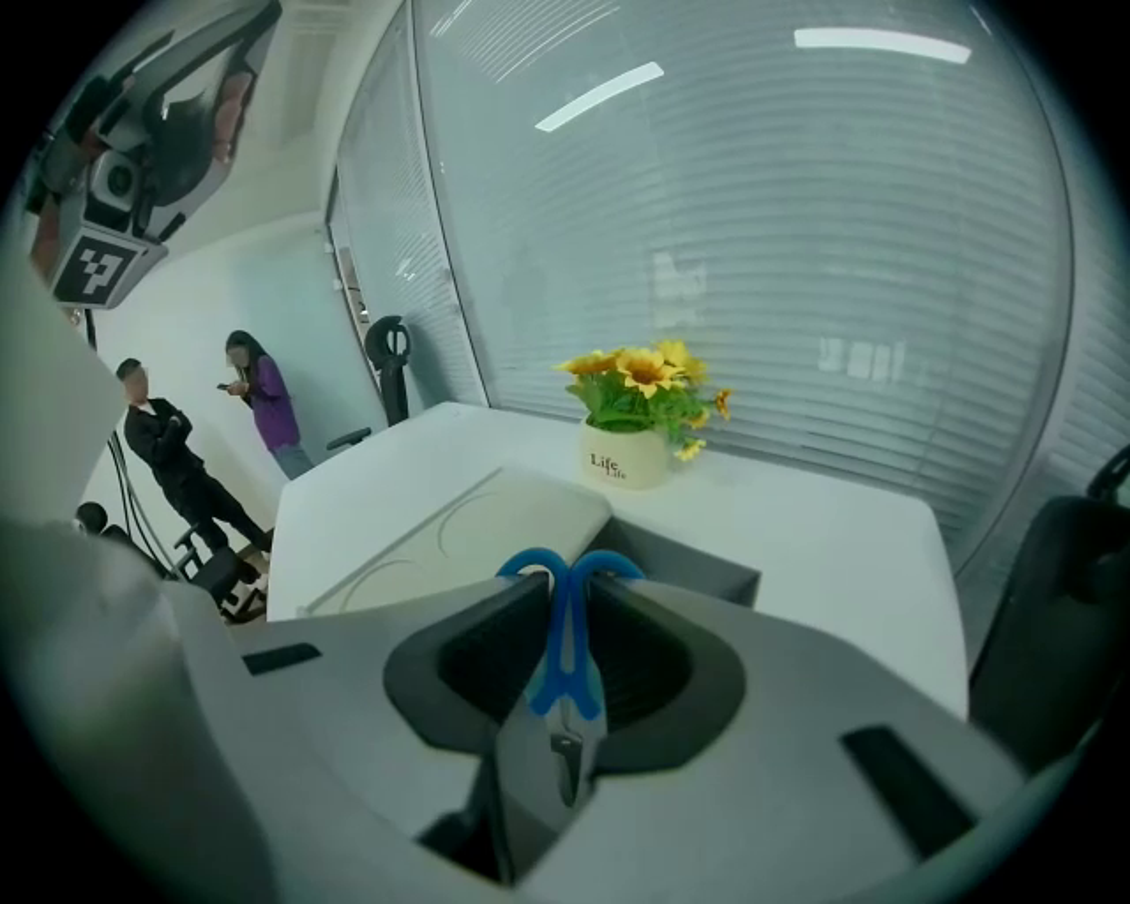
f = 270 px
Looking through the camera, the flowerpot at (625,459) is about 30.5 cm away.
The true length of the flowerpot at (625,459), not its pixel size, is 10.4 cm.
